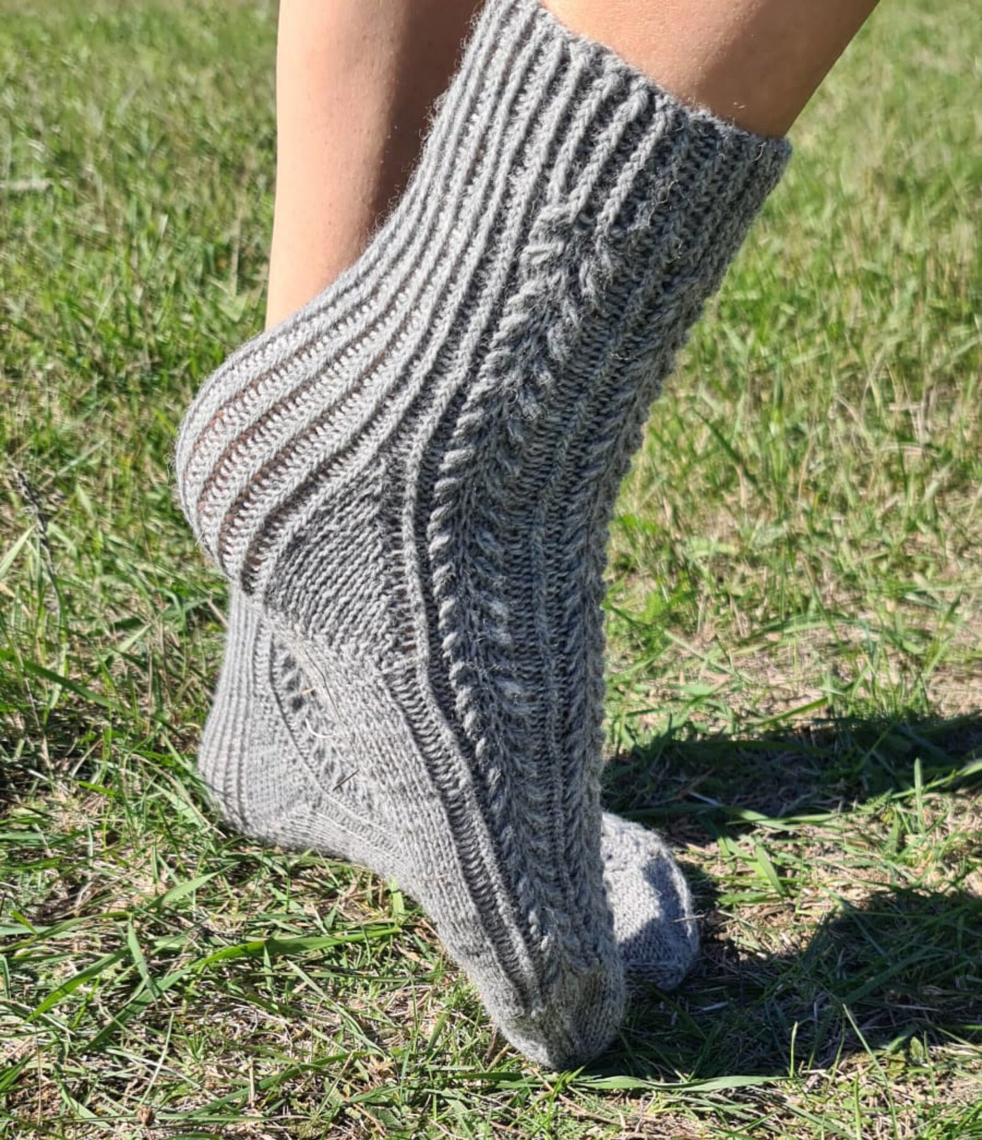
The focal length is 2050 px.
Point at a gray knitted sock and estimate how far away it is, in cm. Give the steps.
Location: (304, 763)
Edges: (212, 708), (698, 937)
Size in pixels = √((698 − 212)² + (937 − 708)²) = 537 px
True size ≈ 22.5 cm
Depth = focal length × true size / size in pixels = 2050 × 22.5 / 537 = 85.9 cm
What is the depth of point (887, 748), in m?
0.946
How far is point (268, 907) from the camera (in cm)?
85.6
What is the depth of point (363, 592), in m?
0.749
